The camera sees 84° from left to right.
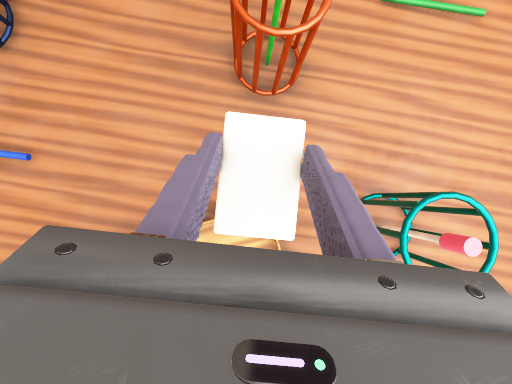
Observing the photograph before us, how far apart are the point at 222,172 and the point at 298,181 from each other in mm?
56

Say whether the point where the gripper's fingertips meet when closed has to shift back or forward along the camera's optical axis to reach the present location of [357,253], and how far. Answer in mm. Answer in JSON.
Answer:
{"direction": "back", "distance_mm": 105}

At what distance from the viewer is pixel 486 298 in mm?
74

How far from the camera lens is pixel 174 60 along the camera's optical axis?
34.1 centimetres

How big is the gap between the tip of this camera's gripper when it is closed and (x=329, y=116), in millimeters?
178

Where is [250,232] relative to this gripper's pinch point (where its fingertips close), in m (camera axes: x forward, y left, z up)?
(-0.001, 0.009, -0.057)

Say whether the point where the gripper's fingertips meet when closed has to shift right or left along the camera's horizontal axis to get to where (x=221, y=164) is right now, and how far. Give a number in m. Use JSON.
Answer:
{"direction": "left", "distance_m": 0.030}

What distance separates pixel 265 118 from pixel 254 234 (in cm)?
8.5

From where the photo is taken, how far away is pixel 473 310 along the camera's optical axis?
0.230 ft

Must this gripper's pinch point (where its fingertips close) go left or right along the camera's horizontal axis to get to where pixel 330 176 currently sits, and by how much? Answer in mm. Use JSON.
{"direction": "right", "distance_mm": 36}

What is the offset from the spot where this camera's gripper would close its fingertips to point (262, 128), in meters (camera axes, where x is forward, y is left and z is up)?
(0.000, 0.000, 0.019)

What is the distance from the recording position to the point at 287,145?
0.207 m

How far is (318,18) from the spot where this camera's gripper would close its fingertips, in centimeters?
11.2

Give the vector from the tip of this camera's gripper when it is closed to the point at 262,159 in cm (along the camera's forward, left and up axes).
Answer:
(0.0, 0.0, -0.4)

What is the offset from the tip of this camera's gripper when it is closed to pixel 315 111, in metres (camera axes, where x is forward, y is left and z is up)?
(0.141, -0.068, 0.071)

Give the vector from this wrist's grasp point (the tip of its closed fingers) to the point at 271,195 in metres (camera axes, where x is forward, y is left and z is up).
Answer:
(0.000, -0.006, -0.030)

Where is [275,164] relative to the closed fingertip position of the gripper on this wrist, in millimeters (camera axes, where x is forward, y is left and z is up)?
(0, -9, -7)

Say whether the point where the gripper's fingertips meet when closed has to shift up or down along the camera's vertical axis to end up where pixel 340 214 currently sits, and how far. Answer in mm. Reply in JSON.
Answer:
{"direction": "down", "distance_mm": 37}

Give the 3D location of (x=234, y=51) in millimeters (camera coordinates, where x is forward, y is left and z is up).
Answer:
(322, 24, 159)
